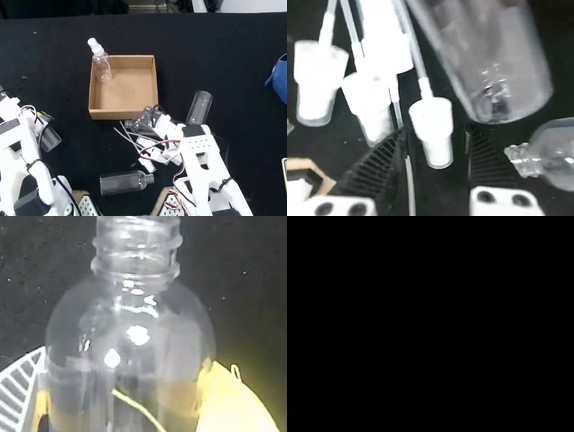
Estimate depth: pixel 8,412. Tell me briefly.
The depth is 9.7 centimeters.
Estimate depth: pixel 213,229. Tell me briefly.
The depth is 15.6 centimeters.
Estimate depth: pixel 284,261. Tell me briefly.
The depth is 16.2 centimeters.
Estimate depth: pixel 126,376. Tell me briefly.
The depth is 10.2 centimeters.
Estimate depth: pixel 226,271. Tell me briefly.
The depth is 15.9 centimeters.
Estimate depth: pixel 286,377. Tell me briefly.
The depth is 16.9 centimeters.
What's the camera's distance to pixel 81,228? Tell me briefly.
14.8 centimeters or so.
